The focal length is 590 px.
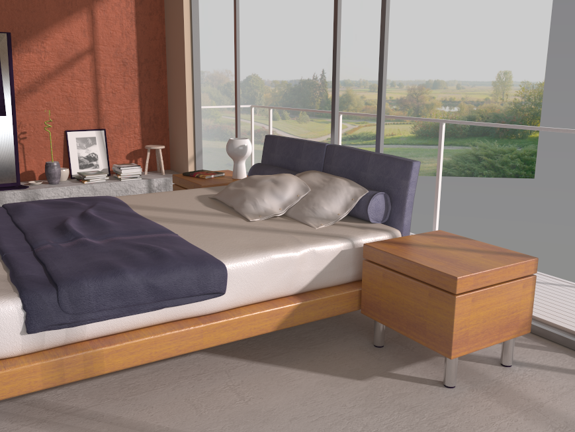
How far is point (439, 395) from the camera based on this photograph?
2682 mm

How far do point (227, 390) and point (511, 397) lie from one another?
1.29m

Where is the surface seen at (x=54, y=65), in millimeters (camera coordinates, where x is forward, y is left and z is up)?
(6478, 2600, 1680)

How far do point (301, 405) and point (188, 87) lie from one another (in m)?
4.94

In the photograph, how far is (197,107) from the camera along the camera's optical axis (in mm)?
6850

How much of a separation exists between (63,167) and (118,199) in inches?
122

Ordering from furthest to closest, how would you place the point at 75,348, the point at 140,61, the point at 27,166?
the point at 140,61, the point at 27,166, the point at 75,348

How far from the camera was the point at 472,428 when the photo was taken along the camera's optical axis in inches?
95.9

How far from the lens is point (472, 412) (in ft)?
8.38

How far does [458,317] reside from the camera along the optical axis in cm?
261

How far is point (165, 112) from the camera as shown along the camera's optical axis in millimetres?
7284

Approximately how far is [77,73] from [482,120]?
1897 centimetres

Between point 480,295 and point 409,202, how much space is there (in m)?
0.91

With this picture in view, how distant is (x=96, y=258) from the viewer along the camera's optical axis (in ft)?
8.65

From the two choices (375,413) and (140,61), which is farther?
(140,61)

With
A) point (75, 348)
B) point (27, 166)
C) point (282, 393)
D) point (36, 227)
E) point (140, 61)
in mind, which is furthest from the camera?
point (140, 61)

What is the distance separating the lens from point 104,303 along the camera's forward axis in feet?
7.96

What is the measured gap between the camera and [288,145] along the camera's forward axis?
446cm

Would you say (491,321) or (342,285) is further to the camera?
(342,285)

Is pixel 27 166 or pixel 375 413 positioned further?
pixel 27 166

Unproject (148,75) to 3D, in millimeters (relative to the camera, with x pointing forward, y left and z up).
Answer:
(7073, 1686, 1706)

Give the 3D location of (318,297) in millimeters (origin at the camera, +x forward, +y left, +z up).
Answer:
(3020, -159, -420)

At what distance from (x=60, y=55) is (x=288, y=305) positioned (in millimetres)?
4919
